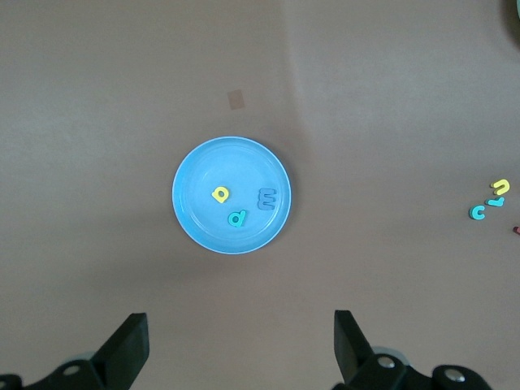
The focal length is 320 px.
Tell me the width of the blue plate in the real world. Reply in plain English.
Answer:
Probably around 0.196 meters.
